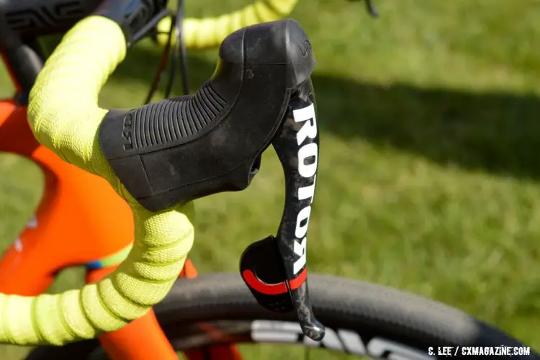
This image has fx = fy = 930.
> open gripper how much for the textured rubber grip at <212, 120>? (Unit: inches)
2.0
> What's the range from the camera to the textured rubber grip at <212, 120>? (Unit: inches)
18.0
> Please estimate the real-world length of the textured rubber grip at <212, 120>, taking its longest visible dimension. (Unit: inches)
4.6
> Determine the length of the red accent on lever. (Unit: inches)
1.2
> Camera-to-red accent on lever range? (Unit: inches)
20.2
